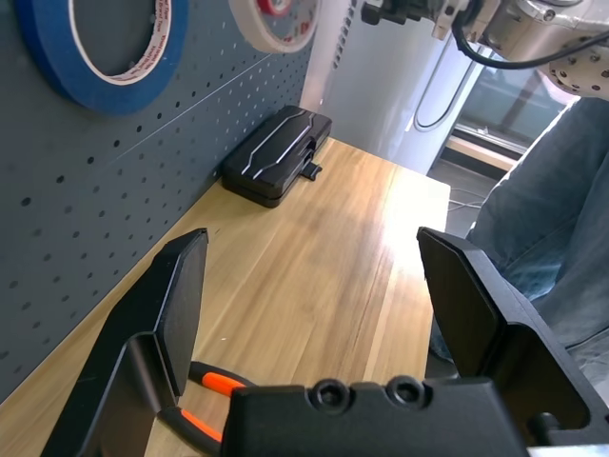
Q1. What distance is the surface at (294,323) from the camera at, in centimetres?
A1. 36.1 cm or so.

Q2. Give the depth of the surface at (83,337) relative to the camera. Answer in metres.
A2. About 0.306 m from the camera.

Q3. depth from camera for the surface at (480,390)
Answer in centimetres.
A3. It's 6.2 cm away.

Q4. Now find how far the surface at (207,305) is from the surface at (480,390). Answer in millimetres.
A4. I get 318 mm.

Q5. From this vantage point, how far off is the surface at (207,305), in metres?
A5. About 0.354 m.

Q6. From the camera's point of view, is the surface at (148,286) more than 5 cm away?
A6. yes

